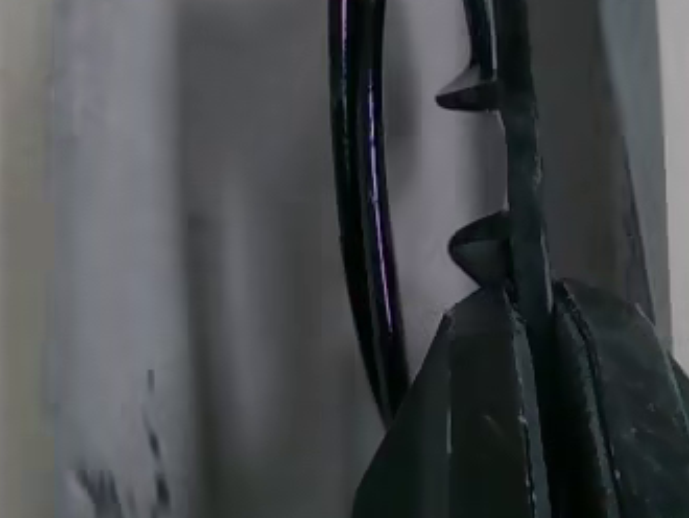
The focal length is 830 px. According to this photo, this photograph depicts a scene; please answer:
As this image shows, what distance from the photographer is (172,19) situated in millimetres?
150

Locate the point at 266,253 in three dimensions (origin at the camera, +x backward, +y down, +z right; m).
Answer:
(-0.149, -0.001, -0.014)

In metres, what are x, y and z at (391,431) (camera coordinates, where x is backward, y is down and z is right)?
(-0.069, 0.014, 0.004)

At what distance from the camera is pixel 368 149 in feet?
0.407

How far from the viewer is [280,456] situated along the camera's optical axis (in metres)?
0.146

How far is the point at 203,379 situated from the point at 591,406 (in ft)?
0.296

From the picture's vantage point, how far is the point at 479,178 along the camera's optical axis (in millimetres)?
147

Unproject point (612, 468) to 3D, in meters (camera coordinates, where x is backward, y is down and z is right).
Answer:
(-0.062, 0.016, 0.021)

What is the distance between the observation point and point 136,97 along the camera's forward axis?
0.476 ft

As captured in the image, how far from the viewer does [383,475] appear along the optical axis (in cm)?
6.6

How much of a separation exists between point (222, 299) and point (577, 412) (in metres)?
0.089

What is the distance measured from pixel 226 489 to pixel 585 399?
3.57 inches

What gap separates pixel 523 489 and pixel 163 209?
0.322ft

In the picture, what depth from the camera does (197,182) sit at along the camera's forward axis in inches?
5.86

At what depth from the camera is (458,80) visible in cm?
13.1

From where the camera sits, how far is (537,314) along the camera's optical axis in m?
0.084
